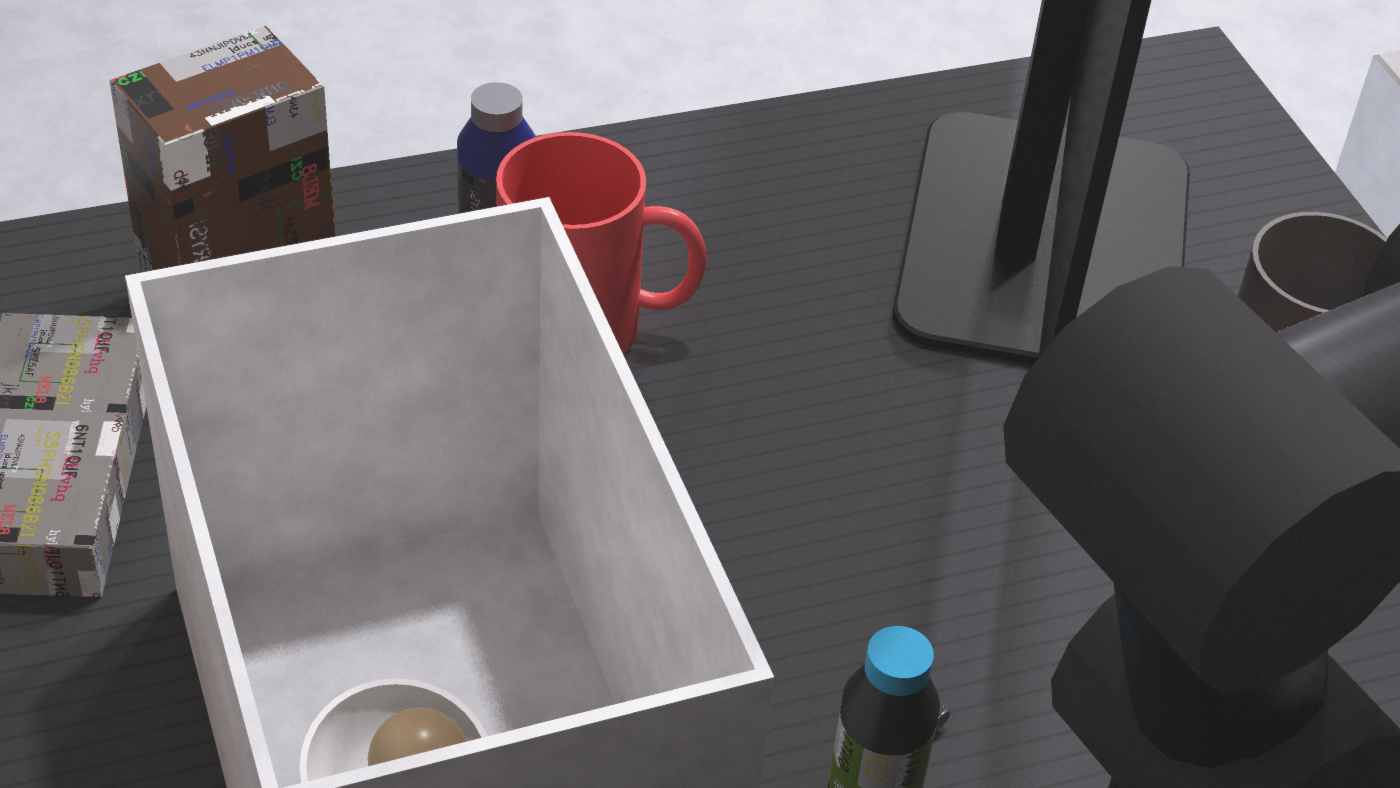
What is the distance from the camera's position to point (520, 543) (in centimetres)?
122.3

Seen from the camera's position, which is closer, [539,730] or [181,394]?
[539,730]

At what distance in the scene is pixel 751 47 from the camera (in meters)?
3.074

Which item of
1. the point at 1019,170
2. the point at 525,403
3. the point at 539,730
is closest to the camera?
the point at 539,730

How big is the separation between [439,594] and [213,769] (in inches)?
5.95

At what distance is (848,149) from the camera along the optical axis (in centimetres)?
147.9

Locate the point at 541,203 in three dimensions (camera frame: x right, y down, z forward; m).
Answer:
(-0.075, -0.090, 1.088)

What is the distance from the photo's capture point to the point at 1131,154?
1.476m

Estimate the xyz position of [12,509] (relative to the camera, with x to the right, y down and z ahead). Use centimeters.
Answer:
(-35.1, 5.9, 117.2)

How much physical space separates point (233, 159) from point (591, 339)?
30.0 centimetres

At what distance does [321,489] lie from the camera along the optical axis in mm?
1169

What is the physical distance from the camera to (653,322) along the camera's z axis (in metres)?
1.355

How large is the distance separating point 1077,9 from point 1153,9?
1994 mm

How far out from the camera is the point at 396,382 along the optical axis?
1.134 metres

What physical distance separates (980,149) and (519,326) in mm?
447

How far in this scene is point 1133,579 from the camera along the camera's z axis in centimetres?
77.8

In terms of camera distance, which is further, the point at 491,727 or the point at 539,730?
the point at 491,727
